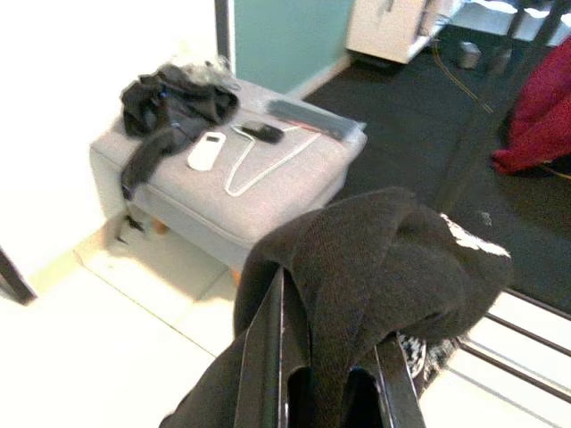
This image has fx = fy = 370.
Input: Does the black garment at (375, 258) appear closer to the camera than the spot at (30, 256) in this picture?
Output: yes
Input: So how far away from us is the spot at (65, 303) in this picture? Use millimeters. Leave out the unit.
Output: 933
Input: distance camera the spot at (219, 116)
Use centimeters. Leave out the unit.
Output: 91.5
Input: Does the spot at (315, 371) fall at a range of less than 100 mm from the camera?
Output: yes
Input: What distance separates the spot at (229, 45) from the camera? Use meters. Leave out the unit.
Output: 1.213
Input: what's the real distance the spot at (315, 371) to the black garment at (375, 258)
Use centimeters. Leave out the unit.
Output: 2.7
